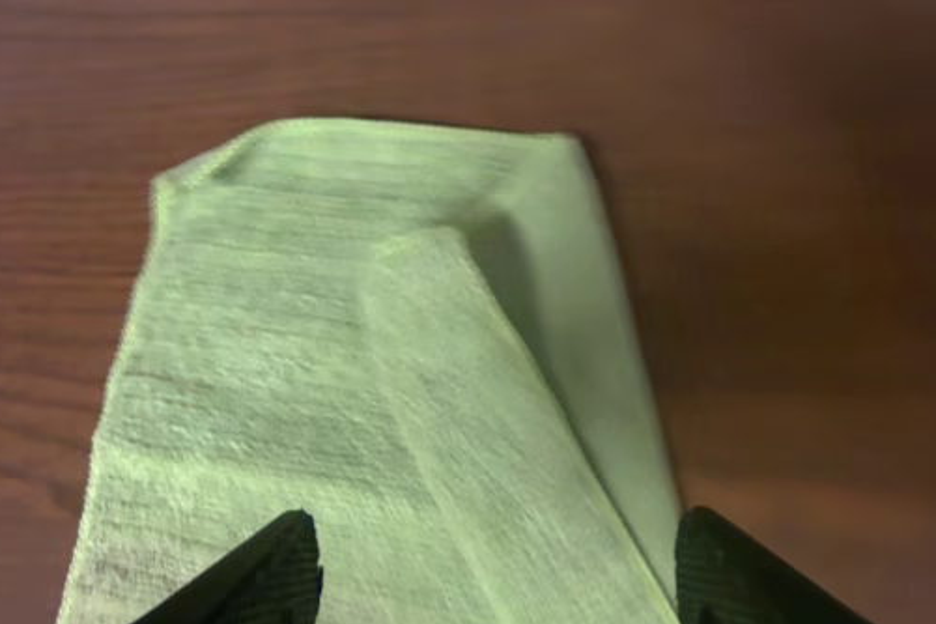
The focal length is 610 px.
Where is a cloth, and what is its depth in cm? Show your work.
Pixel: (376, 374)
Edges: (108, 393), (649, 398)
Apparent size = √((649 − 108)² + (398 − 393)²) = 541 px
Physical size ≈ 18.9 cm
Depth = focal length × physical size / apparent size = 610 × 18.9 / 541 = 21.3 cm
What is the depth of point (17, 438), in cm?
21.9
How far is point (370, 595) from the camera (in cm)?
18.9
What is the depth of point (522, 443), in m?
0.190
